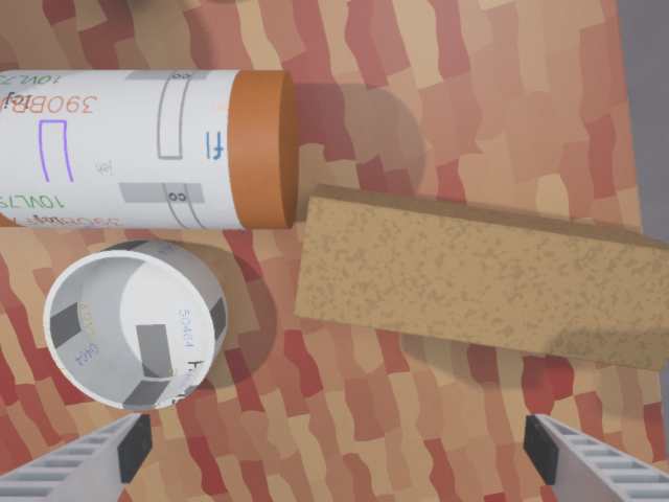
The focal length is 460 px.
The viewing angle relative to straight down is 14°.
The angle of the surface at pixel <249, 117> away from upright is 65°.
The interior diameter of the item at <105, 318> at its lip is 6.3cm.
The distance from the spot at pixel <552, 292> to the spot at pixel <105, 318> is 18.1cm.
